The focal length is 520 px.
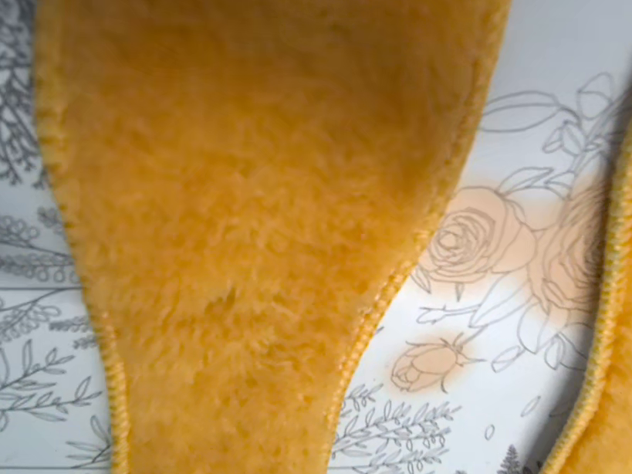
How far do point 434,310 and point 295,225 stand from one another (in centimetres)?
4.9

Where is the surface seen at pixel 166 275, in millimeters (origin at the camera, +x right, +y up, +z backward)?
(-30, -7, -109)

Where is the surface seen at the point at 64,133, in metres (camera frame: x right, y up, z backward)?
(-0.043, 0.017, -0.095)

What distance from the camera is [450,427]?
16.0 centimetres

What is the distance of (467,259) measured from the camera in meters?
0.129

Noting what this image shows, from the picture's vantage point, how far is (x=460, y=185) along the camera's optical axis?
0.388ft

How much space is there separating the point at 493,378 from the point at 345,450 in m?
0.049

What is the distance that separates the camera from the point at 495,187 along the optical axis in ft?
0.393

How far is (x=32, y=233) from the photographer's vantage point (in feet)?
0.369

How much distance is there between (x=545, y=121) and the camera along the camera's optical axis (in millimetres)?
113

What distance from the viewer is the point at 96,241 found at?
0.105 metres

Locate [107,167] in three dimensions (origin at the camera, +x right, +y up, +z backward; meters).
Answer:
(-0.037, 0.012, -0.099)

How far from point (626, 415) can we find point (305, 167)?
12.1 centimetres

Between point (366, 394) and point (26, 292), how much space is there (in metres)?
0.088

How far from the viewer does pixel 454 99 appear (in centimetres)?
10.1

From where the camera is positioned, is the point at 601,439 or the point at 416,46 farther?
the point at 601,439

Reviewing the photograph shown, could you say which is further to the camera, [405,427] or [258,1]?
[405,427]

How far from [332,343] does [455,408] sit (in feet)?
0.185

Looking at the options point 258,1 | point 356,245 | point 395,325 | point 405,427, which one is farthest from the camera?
point 405,427

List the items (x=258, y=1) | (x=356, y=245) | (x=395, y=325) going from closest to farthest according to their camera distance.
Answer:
(x=258, y=1)
(x=356, y=245)
(x=395, y=325)

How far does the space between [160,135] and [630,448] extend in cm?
16.5

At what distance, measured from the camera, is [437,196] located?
11.0 centimetres

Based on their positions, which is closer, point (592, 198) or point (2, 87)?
point (2, 87)
